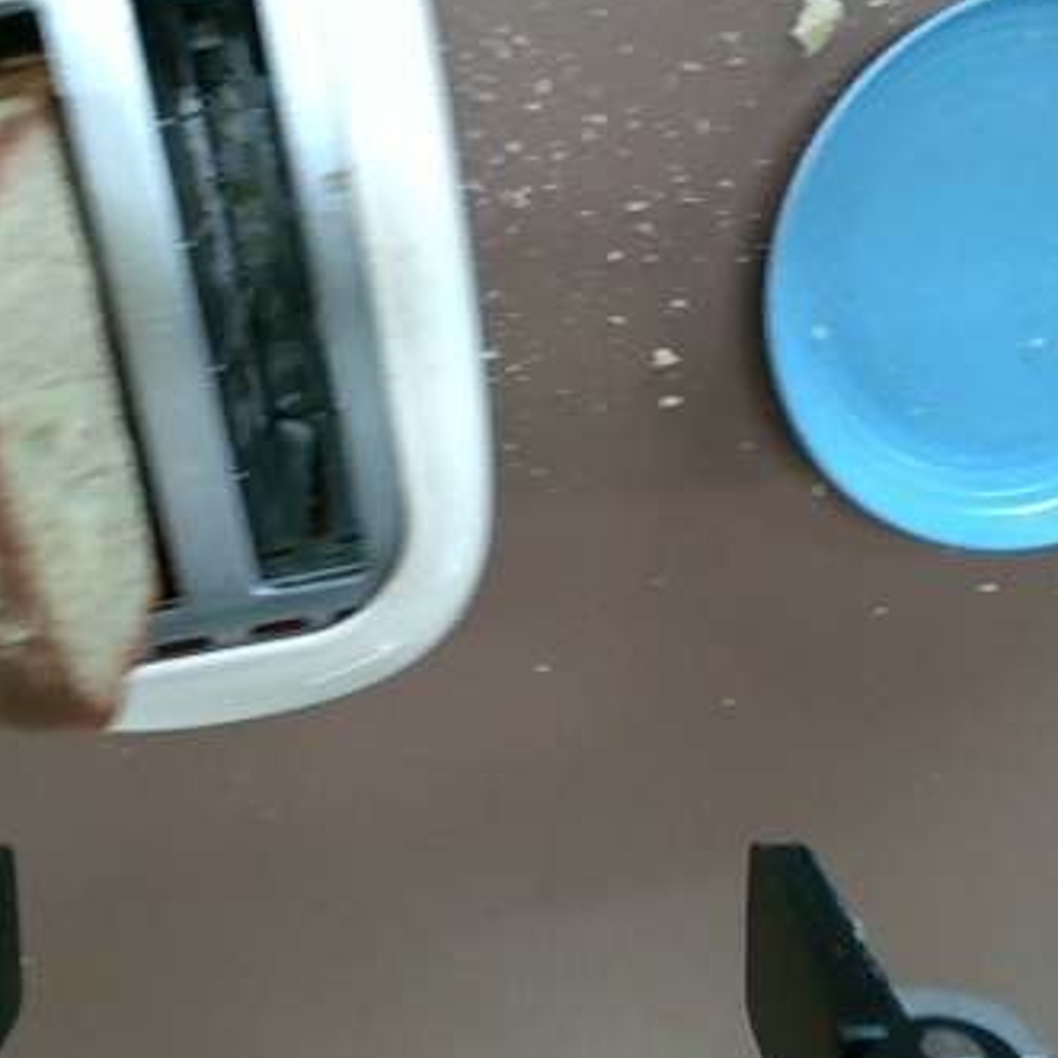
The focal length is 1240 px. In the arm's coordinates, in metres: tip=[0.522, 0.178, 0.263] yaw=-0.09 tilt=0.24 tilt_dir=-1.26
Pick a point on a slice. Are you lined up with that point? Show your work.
Slice: pixel (11, 471)
Spot straight below the gripper: (367, 530)
Gap right in the picture ≈ -0.054 m
Gap up in the picture ≈ 0.042 m
Picture right, in the arm's axes = (cos(yaw), sin(yaw)) = (cos(-0.09), sin(-0.09)) = (0.996, -0.090)
Picture up, in the arm's axes = (-sin(yaw), cos(yaw)) = (0.090, 0.996)
Move = gap right · picture right + gap up · picture up = -0.054 · (0.996, -0.090) + 0.042 · (0.090, 0.996) = (-0.050, 0.047) m
New position = tip + move = (0.522, 0.178) + (-0.050, 0.047) = (0.472, 0.225) m
Distance to move = √((-0.050)² + 0.047²) = 0.069 m
Lined up (within 0.02 m)? 0.069 ≥ 0.02, so no
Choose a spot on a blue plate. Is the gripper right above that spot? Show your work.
Blue plate: pixel (1053, 222)
Spot straight below the gripper: (367, 530)
Gap right in the picture ≈ 0.244 m
Gap up in the picture ≈ 0.035 m
Picture right, in the arm's axes = (cos(yaw), sin(yaw)) = (cos(-0.09), sin(-0.09)) = (0.996, -0.090)
Picture up, in the arm's axes = (-sin(yaw), cos(yaw)) = (0.090, 0.996)
Move = gap right · picture right + gap up · picture up = 0.244 · (0.996, -0.090) + 0.035 · (0.090, 0.996) = (0.246, 0.013) m
New position = tip + move = (0.522, 0.178) + (0.246, 0.013) = (0.768, 0.191) m
Distance to move = √(0.246² + 0.013²) = 0.246 m
Lined up (within 0.02 m)? 0.246 ≥ 0.02, so no
